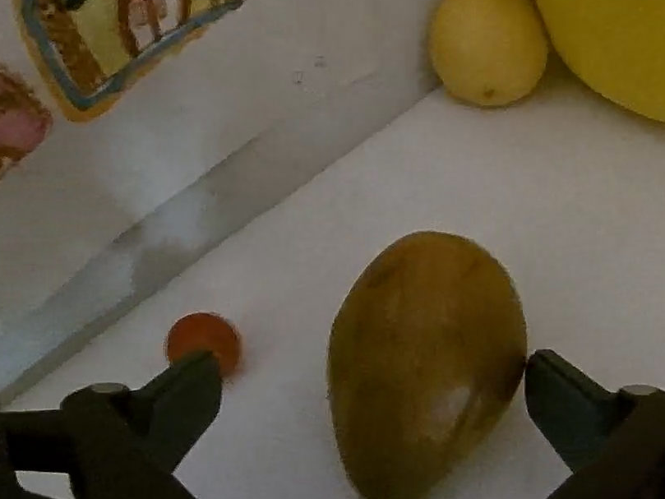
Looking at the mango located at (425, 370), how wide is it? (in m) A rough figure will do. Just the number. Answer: 0.06
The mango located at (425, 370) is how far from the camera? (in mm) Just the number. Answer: 139
